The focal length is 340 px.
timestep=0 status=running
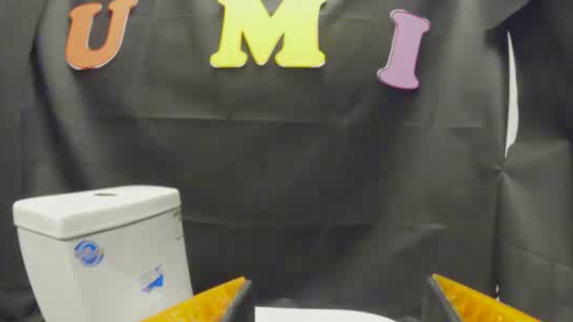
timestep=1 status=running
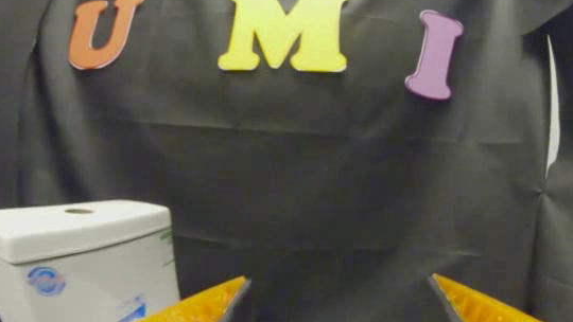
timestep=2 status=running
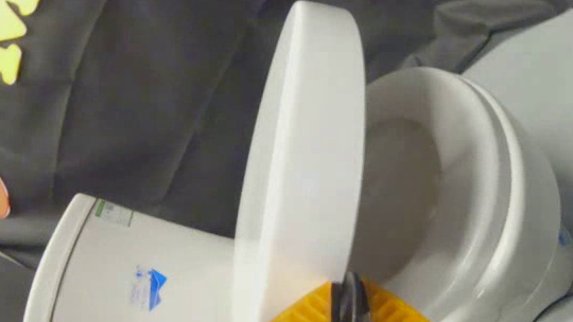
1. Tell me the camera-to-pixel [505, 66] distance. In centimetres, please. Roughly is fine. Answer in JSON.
{"estimate_cm": 77}
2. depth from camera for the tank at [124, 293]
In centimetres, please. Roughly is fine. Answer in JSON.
{"estimate_cm": 43}
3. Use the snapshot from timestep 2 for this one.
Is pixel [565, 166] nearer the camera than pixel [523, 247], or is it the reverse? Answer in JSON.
{"estimate": "pixel [523, 247]"}
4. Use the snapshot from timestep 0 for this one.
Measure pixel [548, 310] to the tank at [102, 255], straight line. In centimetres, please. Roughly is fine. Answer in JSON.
{"estimate_cm": 109}
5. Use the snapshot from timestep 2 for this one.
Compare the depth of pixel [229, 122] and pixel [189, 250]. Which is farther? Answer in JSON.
{"estimate": "pixel [229, 122]"}
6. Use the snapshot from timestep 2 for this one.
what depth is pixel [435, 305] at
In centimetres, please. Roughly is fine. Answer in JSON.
{"estimate_cm": 20}
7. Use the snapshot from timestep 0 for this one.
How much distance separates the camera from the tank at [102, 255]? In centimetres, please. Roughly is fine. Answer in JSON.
{"estimate_cm": 44}
